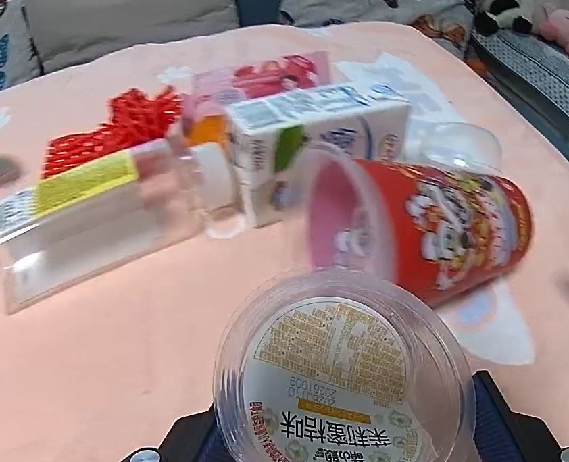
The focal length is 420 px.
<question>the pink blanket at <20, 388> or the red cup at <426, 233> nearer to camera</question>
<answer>Closer: the red cup</answer>
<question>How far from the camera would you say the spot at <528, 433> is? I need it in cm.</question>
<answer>The camera is 7.3 centimeters from the spot at <528, 433>.</answer>
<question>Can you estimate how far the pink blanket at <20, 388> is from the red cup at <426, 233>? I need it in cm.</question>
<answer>Around 21.5 centimeters, point to point.</answer>
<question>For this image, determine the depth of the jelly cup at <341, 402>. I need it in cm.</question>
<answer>The camera is 9.5 centimeters from the jelly cup at <341, 402>.</answer>
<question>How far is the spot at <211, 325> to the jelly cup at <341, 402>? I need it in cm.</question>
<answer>My estimate is 12.0 centimeters.</answer>
